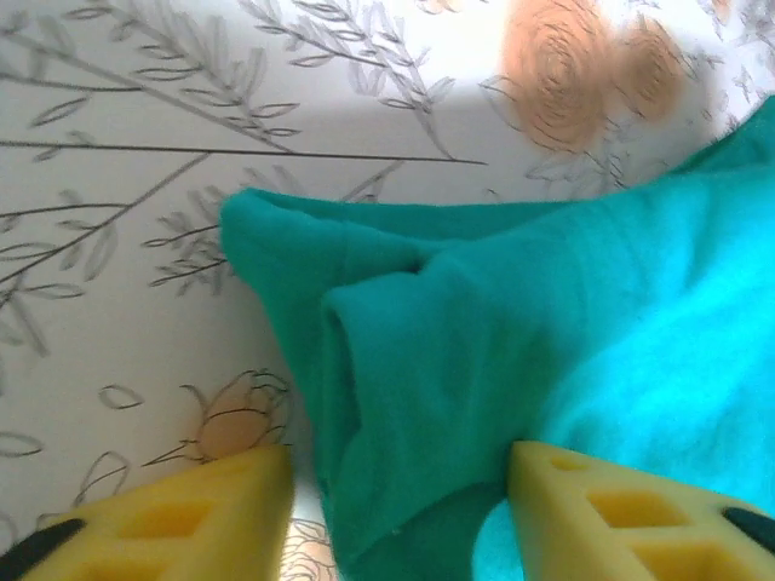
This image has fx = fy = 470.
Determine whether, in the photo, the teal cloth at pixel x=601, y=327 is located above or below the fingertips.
above
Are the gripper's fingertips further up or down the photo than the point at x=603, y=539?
up
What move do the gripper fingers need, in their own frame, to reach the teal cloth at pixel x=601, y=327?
40 millimetres to the right, 24 millimetres up, 12 millimetres forward
